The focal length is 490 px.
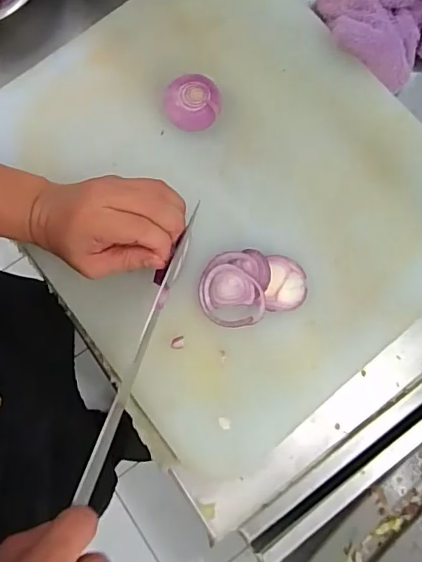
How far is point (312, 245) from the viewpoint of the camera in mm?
418

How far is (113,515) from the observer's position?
52.02 inches

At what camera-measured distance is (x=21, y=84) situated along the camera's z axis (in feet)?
1.406

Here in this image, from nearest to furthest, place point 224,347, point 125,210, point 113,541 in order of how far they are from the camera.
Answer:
point 125,210
point 224,347
point 113,541

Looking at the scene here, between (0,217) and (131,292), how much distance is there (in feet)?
0.401

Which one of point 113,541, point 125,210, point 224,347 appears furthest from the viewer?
point 113,541

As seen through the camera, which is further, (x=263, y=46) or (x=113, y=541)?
(x=113, y=541)

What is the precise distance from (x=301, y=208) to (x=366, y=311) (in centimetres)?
10.2

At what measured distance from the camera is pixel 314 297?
41.2 cm

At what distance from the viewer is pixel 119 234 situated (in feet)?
1.108

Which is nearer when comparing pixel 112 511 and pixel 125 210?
pixel 125 210

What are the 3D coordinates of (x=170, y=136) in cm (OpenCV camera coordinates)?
(-3.7, -13.1, 42.9)

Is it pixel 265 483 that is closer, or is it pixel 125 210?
pixel 125 210

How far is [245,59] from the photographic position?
43.8 cm

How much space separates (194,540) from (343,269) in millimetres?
1071

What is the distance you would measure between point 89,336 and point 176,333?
0.078m

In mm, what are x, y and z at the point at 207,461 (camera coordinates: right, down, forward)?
(-4, 142, 408)

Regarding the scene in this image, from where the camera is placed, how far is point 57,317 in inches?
25.05

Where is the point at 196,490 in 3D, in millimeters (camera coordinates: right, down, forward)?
(-13, 170, 425)

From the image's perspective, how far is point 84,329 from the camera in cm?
42.3

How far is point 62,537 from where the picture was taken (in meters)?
0.281

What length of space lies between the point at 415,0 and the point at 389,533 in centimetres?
52.8

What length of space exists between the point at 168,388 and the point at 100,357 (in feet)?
0.214
